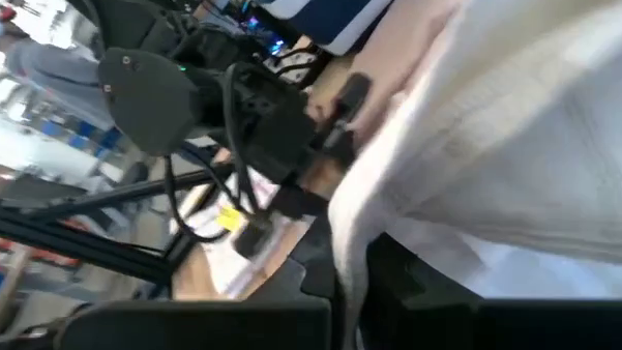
How much farther off is the spot at (325,35) than the spot at (300,103) in inches?

About 7.9 in.

Could you figure out which of the spot at (450,317) and the spot at (368,138) is farther away?

the spot at (368,138)

Can you measure the spot at (368,138) to the spot at (450,317) in inches?

About 12.7 in.

How much distance separates the camera from the spot at (309,178) in inches?

The camera is 10.9 in from the spot at (309,178).

How far are the spot at (325,35) and the spot at (10,125) from each other in inches?

approx 147.9 in

Depth estimate for the spot at (373,321), please. Use inches.

The camera is 3.1 in from the spot at (373,321).

Can you tell how far the spot at (10,125) is from the camera in inches?

118.6 in.

